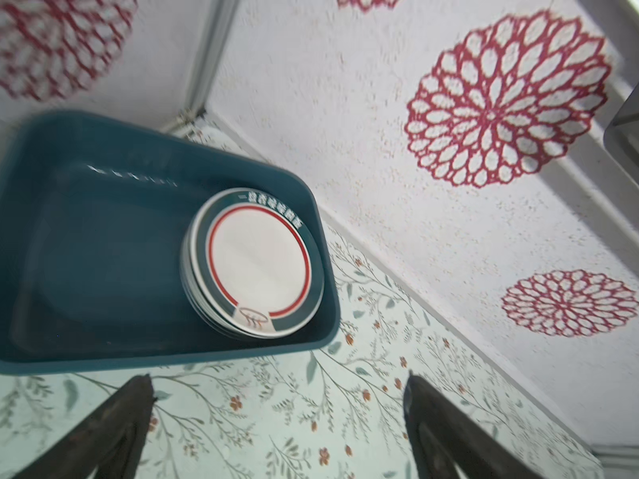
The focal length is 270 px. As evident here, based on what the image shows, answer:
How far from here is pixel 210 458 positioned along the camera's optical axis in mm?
256

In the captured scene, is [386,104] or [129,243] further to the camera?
[386,104]

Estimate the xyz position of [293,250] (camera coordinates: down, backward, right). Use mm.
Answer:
(15, -379, -40)

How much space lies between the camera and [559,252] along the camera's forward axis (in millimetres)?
503

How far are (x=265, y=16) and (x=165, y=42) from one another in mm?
151

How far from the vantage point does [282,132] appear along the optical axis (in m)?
0.492

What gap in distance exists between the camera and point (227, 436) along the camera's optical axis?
0.274 m

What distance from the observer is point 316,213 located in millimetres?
410

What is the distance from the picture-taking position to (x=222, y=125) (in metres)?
0.496

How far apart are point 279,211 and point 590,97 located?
1.288 feet

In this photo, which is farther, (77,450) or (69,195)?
(69,195)

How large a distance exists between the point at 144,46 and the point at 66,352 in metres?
0.338

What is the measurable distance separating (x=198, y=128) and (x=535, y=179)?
53.9cm

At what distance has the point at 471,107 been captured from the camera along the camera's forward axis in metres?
0.403

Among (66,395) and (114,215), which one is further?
(114,215)

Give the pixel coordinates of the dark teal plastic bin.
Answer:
[124,356]

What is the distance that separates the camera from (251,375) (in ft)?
1.037

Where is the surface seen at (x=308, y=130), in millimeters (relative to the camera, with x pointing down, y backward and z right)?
(-182, -479, -24)
